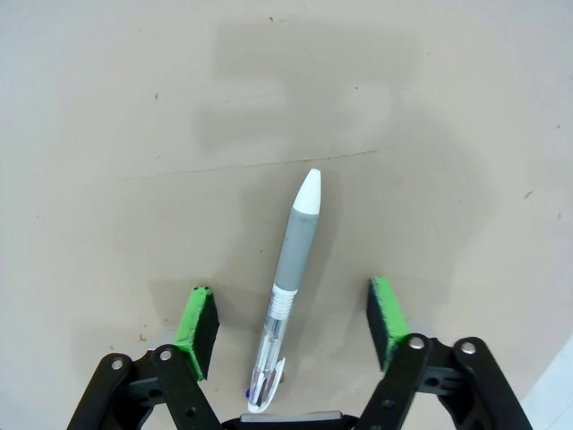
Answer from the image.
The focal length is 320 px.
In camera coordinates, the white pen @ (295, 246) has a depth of 5.1 inches.
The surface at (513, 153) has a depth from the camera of 4.9 inches.
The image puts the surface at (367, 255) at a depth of 5.6 inches.
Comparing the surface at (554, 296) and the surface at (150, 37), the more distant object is the surface at (554, 296).
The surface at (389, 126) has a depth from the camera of 4.7 inches.
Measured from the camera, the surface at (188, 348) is 3.8 inches away.
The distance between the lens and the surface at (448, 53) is 4.2 inches.
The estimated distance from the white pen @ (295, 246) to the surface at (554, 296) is 7.4 inches.
